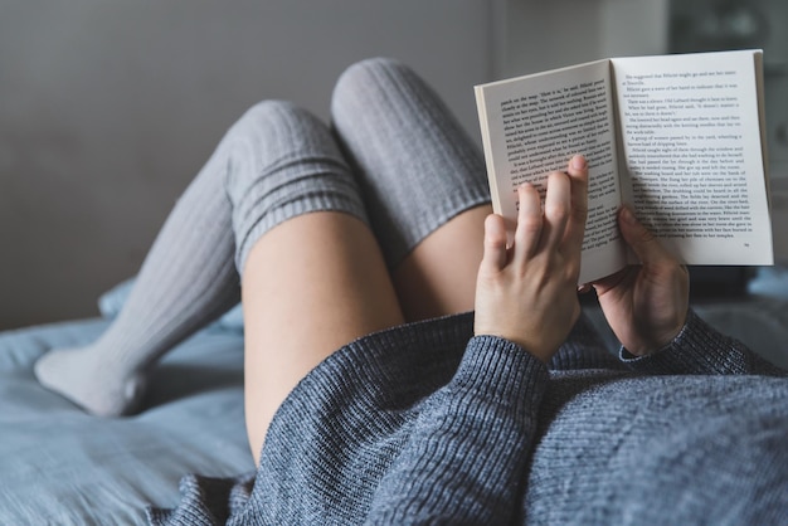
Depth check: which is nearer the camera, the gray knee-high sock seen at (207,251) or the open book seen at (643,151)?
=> The closer one is the open book.
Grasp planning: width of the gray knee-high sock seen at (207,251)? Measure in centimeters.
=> It's about 9.6 centimeters across.
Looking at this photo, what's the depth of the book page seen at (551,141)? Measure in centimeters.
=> Maybe 112.0 centimeters.
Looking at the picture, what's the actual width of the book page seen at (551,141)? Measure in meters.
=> Just about 0.107 meters.
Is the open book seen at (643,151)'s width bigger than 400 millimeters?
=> no
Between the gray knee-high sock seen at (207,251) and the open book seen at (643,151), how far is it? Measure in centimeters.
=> ~52.5 centimeters
